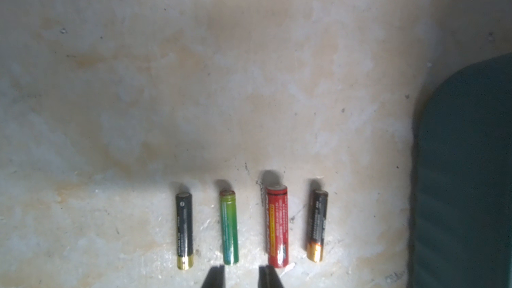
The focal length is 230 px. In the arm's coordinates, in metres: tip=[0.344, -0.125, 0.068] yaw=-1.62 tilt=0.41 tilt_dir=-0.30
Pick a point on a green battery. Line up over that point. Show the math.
Green battery: at (227, 195)
Going straight down, the gripper lands at: (239, 227)
Error right in the picture: about -0.008 m
Error up in the picture: about 0.021 m
Picture right, in the arm's axes = (cos(yaw), sin(yaw)) = (cos(-1.62), sin(-1.62)) = (-0.049, -0.999)
Picture up, in the arm's axes = (-sin(yaw), cos(yaw)) = (0.999, -0.049)
Move = error right * picture right + error up * picture up = -0.008 * (-0.049, -0.999) + 0.021 * (0.999, -0.049) = (0.021, 0.007) m
New position = tip + move = (0.344, -0.125) + (0.021, 0.007) = (0.365, -0.118) m
Length of the move = sqrt(0.021^2 + 0.007^2) = 0.022 m
Lined up before moving (within 0.02 m)? 0.022 >= 0.02, so no
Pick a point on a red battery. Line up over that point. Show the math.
Red battery: at (277, 192)
Going straight down, the gripper lands at: (239, 227)
Error right in the picture: about 0.021 m
Error up in the picture: about 0.022 m
Picture right, in the arm's axes = (cos(yaw), sin(yaw)) = (cos(-1.62), sin(-1.62)) = (-0.049, -0.999)
Picture up, in the arm's axes = (-sin(yaw), cos(yaw)) = (0.999, -0.049)
Move = error right * picture right + error up * picture up = 0.021 * (-0.049, -0.999) + 0.022 * (0.999, -0.049) = (0.021, -0.022) m
New position = tip + move = (0.344, -0.125) + (0.021, -0.022) = (0.365, -0.147) m
Length of the move = sqrt(0.021^2 + (-0.022)^2) = 0.030 m
Lined up before moving (within 0.02 m)? 0.030 >= 0.02, so no
